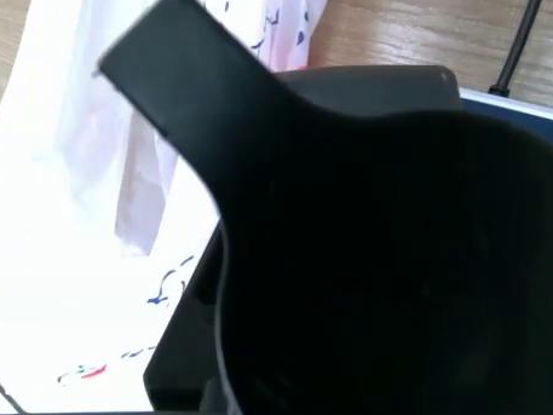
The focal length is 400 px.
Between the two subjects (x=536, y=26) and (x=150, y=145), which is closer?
(x=536, y=26)

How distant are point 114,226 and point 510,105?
29.6 centimetres

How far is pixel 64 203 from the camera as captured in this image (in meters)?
0.299

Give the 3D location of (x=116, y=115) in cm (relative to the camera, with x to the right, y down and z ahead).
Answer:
(-12.2, -7.0, 30.3)

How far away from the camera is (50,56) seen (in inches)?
10.59

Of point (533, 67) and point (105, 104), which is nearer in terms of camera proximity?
point (533, 67)

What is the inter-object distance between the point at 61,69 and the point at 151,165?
87 mm

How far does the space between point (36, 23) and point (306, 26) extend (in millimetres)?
191

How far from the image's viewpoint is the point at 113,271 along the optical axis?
12.52 inches

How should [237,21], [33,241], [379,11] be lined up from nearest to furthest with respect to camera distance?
[237,21] → [379,11] → [33,241]

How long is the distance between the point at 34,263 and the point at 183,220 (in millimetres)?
161

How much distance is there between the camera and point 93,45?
0.277m

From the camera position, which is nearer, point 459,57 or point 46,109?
point 459,57

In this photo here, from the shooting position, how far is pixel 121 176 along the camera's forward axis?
0.318 metres

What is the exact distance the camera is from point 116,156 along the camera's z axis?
312 millimetres

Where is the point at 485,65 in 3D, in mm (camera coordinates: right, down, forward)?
(102, -69, 187)

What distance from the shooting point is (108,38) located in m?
0.280

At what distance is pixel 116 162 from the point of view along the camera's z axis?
1.028 ft

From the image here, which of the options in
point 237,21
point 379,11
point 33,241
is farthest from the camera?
point 33,241

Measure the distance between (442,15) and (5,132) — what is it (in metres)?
0.285

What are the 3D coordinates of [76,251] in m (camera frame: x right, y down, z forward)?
(-0.152, 0.033, 0.305)

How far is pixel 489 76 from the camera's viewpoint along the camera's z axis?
18.6 centimetres

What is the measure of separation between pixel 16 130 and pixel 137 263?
128 millimetres
